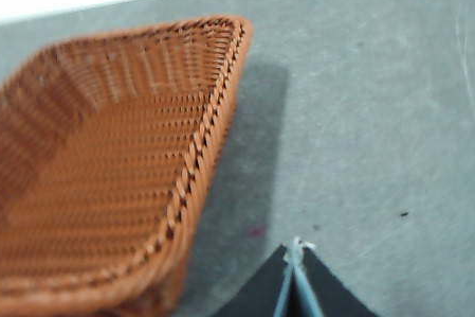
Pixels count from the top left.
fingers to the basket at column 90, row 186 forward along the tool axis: 19.3 cm
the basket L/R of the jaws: Left
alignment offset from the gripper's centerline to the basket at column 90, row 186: Left by 14.6 cm and down by 6.5 cm
